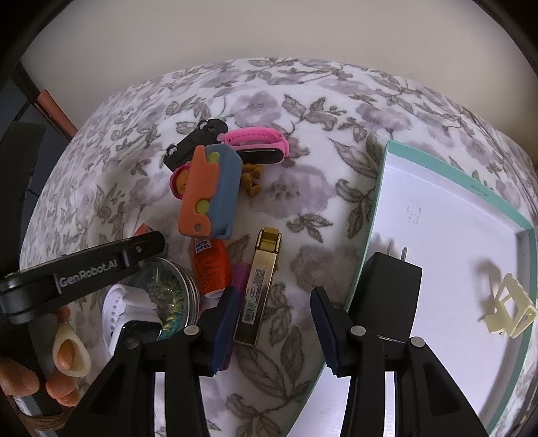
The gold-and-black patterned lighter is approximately 1.5 cm in width.
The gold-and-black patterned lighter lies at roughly 14.0 cm from the camera.
